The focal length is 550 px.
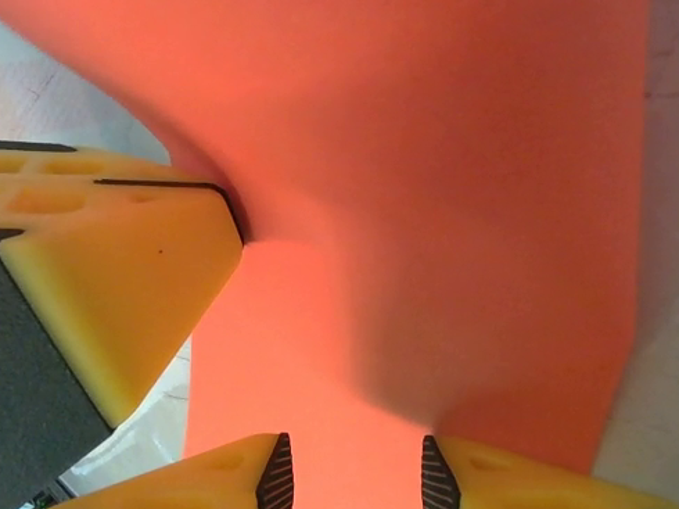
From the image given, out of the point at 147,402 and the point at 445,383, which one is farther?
the point at 147,402

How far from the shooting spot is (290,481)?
9.3cm

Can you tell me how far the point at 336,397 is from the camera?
0.354 ft

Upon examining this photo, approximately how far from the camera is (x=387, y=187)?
0.255 feet

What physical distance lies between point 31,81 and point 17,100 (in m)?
0.02

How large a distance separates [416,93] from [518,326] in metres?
0.03

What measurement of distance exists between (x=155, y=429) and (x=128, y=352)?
13.4cm

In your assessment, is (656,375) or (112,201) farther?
(112,201)

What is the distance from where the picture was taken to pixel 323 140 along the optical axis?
0.08 meters

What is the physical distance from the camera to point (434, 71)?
0.214 ft

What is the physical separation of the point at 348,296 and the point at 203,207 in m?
0.03

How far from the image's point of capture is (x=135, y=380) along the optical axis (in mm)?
85

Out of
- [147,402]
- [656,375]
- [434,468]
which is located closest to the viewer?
[656,375]

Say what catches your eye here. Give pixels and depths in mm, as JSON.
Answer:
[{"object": "paper", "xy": [439, 128], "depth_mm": 68}]

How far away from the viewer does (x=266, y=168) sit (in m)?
0.10

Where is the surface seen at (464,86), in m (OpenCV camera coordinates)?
(0.015, -0.020, 0.063)

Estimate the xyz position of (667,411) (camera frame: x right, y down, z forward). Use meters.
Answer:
(0.037, 0.018, 0.061)

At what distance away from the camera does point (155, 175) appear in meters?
0.10
